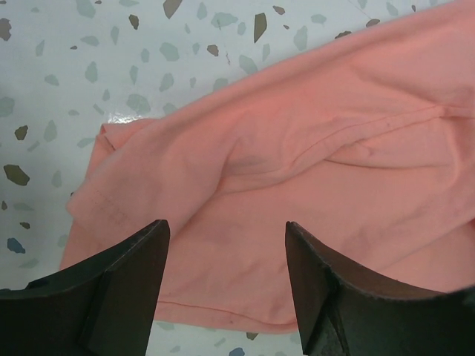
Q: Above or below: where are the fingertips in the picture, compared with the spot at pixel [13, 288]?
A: The fingertips appear above the spot at pixel [13, 288] in the picture.
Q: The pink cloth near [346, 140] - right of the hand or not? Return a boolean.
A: true
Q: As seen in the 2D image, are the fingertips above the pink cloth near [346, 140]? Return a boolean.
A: False.
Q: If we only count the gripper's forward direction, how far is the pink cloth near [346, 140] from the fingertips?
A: It's 115 mm.
